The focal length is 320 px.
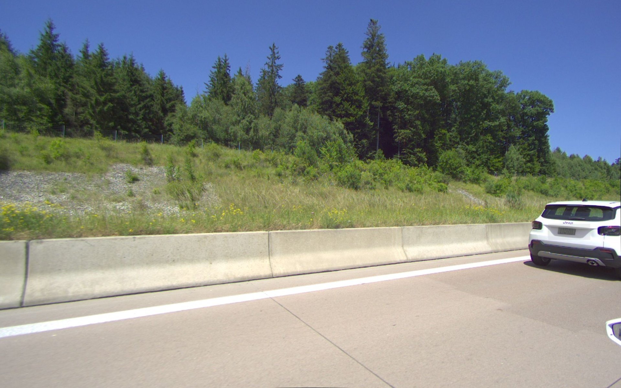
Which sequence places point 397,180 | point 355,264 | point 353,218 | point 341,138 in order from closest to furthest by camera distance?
point 355,264 < point 353,218 < point 397,180 < point 341,138

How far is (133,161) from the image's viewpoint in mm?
33252

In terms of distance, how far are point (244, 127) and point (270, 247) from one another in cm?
4506

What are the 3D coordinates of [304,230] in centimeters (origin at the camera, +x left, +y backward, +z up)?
(17, -650, -67)

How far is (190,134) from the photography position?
1778 inches

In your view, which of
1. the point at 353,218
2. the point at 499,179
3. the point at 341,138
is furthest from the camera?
the point at 499,179

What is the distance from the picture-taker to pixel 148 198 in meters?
27.8

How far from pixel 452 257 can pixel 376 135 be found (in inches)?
2703

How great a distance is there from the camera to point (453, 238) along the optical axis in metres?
8.90

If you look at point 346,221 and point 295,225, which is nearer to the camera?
point 295,225

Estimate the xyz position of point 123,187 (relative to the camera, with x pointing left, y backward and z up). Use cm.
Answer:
(1689, -2844, 76)

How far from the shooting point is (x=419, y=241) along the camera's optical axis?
8179 mm

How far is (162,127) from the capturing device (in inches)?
2367

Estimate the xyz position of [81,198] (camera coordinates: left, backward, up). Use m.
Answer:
(18.27, -25.13, -0.14)

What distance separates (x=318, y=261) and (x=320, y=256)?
13 centimetres

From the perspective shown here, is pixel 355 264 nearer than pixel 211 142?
Yes

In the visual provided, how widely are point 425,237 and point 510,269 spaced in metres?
2.04

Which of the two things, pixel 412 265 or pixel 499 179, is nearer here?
pixel 412 265

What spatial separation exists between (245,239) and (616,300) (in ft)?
19.5

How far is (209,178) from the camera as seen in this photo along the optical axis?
34349 millimetres

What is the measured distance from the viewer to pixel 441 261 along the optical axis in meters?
7.55

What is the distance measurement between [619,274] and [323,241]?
19.9ft

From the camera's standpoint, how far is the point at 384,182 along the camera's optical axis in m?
46.1
